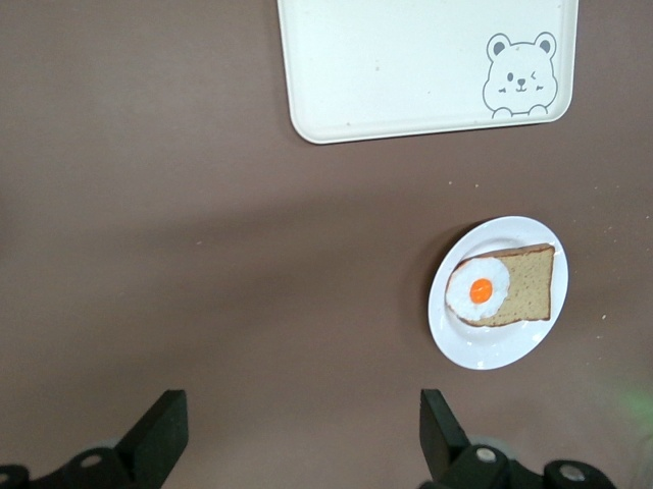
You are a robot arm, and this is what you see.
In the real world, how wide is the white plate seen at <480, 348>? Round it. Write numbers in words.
nine inches

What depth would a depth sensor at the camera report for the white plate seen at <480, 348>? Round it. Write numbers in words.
twenty-two inches

